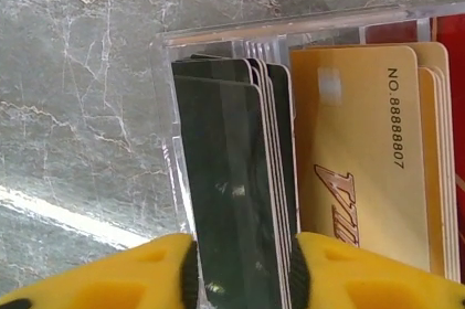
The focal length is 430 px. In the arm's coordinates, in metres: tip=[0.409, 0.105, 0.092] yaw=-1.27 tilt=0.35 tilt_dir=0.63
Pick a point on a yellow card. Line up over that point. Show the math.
Yellow card: at (356, 93)
Spot straight below the gripper: (255, 211)
Offset right in the picture ≈ 0.026 m
Offset up in the picture ≈ 0.032 m
Picture right, in the arm's axes = (cos(yaw), sin(yaw)) = (cos(-1.27), sin(-1.27)) = (0.296, -0.955)
Picture up, in the arm's axes = (-sin(yaw), cos(yaw)) = (0.955, 0.296)
Move = offset right × picture right + offset up × picture up = 0.026 × (0.296, -0.955) + 0.032 × (0.955, 0.296) = (0.038, -0.015) m
Goal = tip + move = (0.409, 0.105) + (0.038, -0.015) = (0.447, 0.090) m
Distance to move = √(0.038² + (-0.015)²) = 0.041 m
Lined up before moving (within 0.02 m)? 0.041 ≥ 0.02, so no
